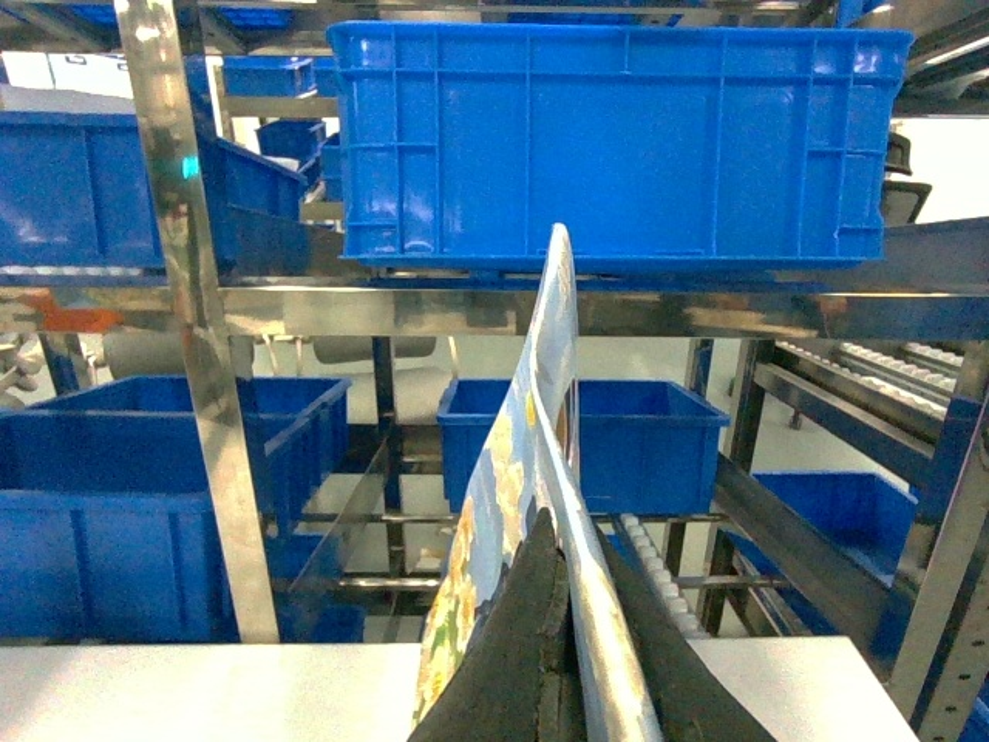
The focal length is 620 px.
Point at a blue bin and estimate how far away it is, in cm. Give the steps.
Location: (685, 147)
Edge pixels: (343, 144), (884, 154)
Span in pixels = √((884 − 343)² + (154 − 144)²) = 541 px
Real span ≈ 38.9 cm
Distance from the camera = focal length × real span ÷ span in pixels = 620 × 38.9 ÷ 541 = 44.6 cm
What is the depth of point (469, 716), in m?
0.06
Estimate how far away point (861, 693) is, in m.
0.55
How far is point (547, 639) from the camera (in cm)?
7.1
